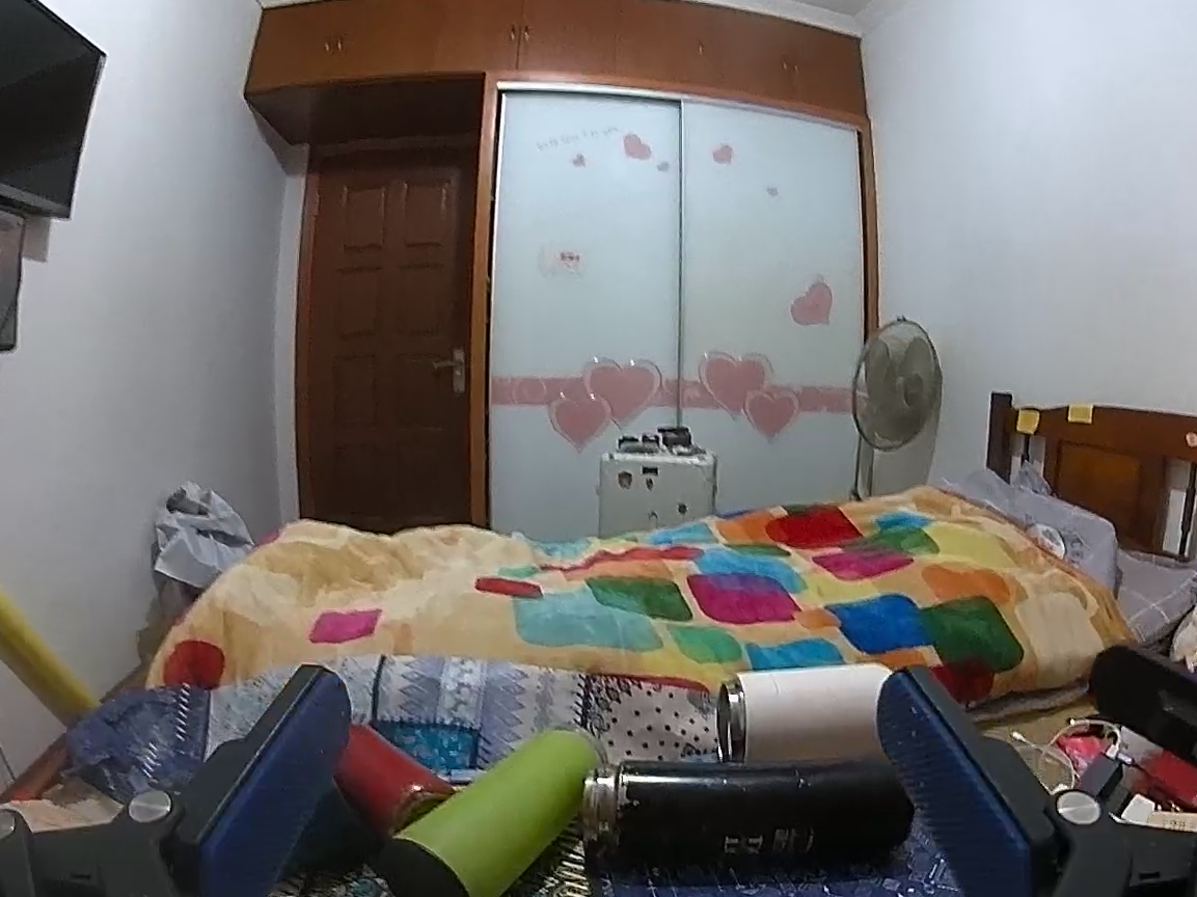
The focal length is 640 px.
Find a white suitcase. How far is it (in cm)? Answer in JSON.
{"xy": [652, 482], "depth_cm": 196.8}
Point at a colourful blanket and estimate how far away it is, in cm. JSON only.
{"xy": [917, 575], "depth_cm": 100.7}
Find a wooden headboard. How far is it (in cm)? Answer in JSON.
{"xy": [1095, 459], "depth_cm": 125.2}
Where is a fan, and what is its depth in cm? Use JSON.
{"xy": [900, 379], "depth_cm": 187.4}
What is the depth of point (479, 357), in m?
2.187
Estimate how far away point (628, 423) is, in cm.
232.7
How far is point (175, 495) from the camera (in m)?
1.589
